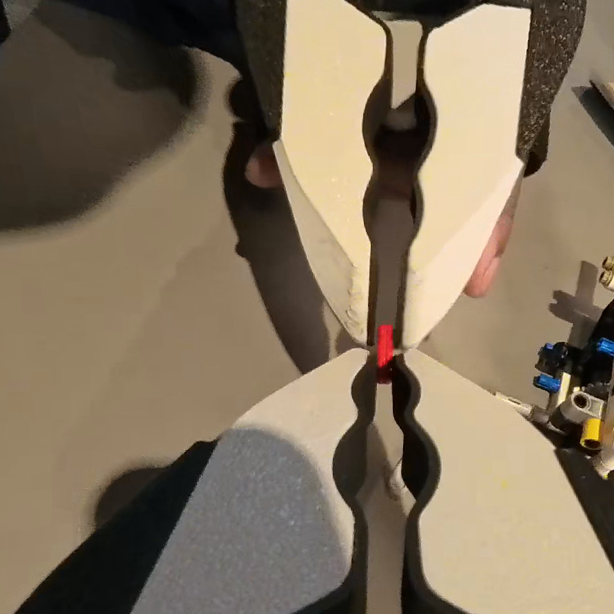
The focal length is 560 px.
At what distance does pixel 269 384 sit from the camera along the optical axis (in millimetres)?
198

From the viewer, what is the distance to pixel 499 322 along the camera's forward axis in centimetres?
22.7

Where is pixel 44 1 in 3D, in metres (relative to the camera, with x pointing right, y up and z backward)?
(-0.114, 0.131, -0.298)

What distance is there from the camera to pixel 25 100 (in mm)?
259

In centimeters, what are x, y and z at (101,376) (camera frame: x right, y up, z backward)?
(-6.5, -2.6, -19.2)

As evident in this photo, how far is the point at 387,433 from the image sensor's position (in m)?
0.19

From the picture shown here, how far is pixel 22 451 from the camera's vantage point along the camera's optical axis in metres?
0.17

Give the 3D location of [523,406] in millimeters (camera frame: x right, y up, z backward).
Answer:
(83, -40, -199)

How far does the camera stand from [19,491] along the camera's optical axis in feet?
0.55

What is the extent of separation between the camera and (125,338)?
201 mm

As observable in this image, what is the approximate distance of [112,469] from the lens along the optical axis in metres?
0.17

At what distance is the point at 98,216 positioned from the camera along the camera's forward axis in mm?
231
